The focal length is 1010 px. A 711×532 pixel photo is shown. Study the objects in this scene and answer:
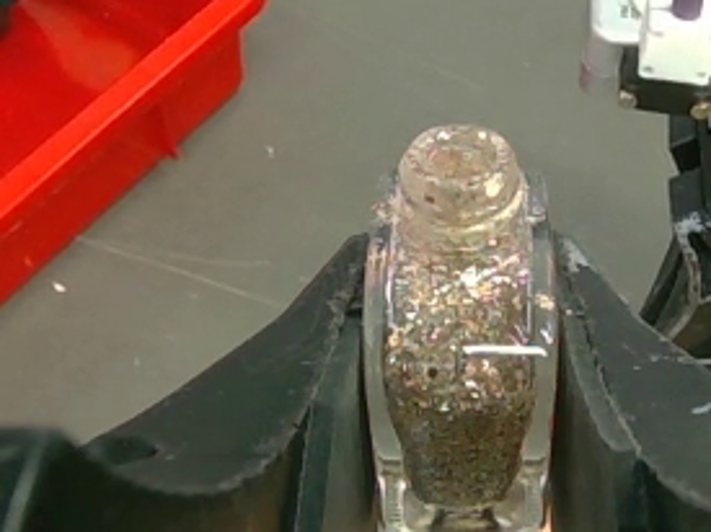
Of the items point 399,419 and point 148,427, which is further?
point 399,419

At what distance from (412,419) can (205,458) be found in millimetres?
36

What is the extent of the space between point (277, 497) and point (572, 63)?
47.9cm

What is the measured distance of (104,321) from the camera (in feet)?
1.50

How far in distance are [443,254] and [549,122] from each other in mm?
409

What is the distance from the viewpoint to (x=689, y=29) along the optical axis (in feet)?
0.81

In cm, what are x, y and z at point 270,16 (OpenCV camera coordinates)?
(-4.5, -13.3, 53.5)

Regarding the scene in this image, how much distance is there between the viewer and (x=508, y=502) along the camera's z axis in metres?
0.12

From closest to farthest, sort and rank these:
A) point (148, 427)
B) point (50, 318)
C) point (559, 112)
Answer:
point (148, 427), point (50, 318), point (559, 112)

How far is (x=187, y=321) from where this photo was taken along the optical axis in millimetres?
456

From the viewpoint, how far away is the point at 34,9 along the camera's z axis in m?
0.54

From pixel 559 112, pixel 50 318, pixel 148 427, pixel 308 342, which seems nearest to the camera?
pixel 148 427

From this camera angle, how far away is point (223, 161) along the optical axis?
1.616 ft

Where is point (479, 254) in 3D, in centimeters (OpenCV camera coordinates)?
(1.3, -0.1, 10.6)

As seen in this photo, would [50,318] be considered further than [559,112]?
No

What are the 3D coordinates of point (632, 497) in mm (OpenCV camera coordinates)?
(18, 15, 66)

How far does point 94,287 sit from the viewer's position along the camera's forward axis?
46.4cm

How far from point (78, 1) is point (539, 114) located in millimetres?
250

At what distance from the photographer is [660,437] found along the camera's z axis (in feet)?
0.26

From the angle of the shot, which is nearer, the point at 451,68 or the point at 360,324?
the point at 360,324

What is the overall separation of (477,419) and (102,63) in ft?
1.48

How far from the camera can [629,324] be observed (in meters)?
0.11

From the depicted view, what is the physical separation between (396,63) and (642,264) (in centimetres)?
16.4
